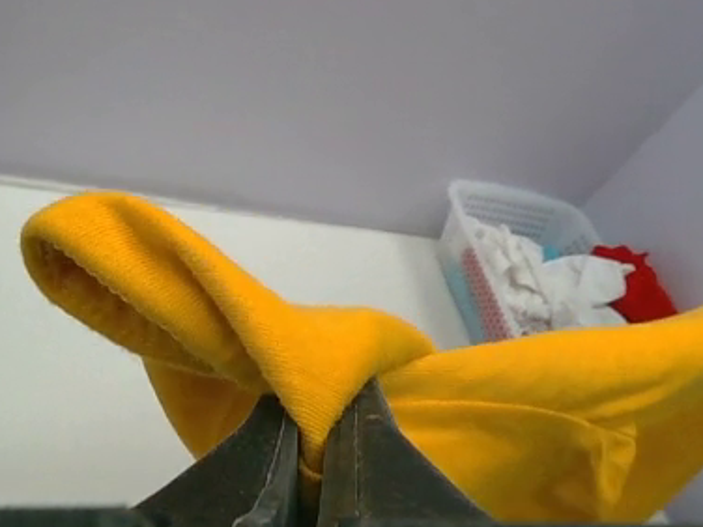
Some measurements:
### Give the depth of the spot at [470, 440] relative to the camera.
186 mm

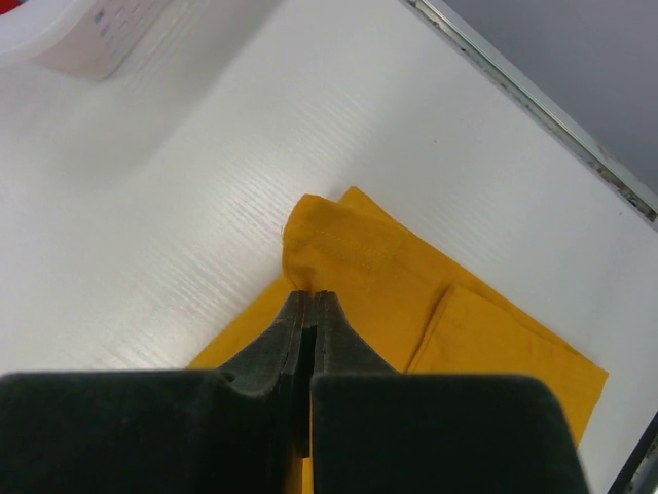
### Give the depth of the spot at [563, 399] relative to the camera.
245 mm

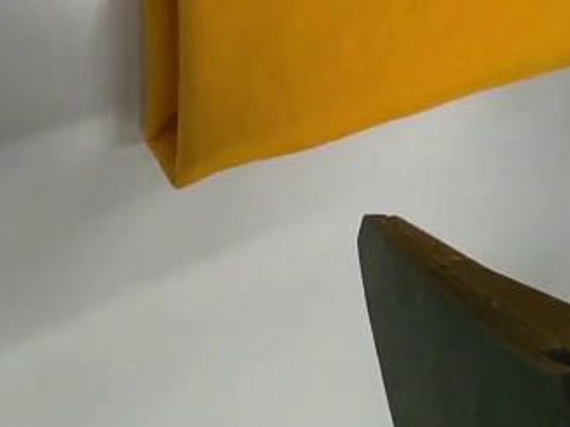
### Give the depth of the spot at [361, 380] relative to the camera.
316 mm

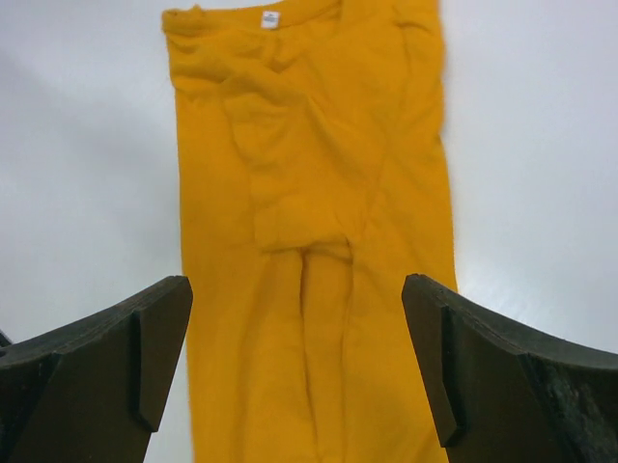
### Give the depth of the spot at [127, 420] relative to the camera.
97 mm

